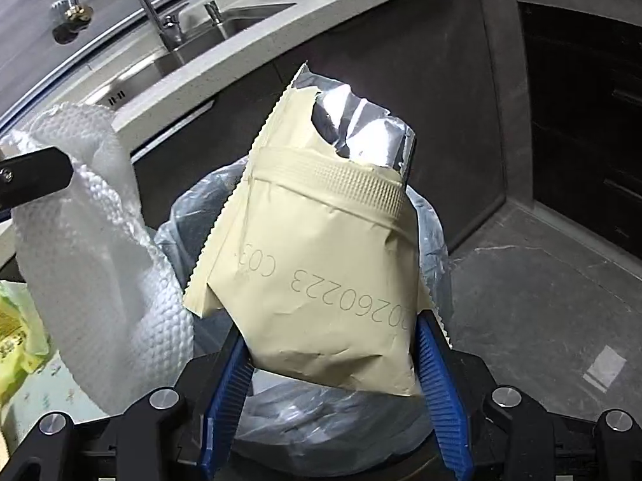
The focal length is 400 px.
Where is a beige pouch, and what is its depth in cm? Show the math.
Location: (310, 253)
Edge pixels: (285, 375), (385, 167)
Apparent size = sqrt((385 - 285)**2 + (375 - 167)**2) = 231 px
True size ~ 6.2 cm
Distance from the camera = focal length * true size / apparent size = 400 * 6.2 / 231 = 10.7 cm
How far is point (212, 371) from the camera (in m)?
0.088
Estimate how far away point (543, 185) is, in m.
0.991
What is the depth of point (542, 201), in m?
1.032
